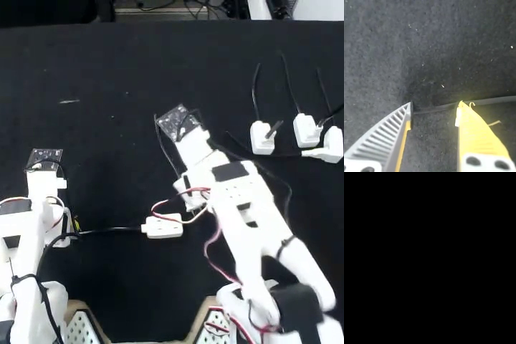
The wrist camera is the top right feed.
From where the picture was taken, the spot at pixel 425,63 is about 11.0 cm away.
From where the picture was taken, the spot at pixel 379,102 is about 11.9 cm away.
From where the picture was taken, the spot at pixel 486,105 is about 12.1 cm away.
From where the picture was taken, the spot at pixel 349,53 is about 10.7 cm away.
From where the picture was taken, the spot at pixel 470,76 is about 11.4 cm away.
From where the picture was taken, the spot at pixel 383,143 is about 8.1 cm away.
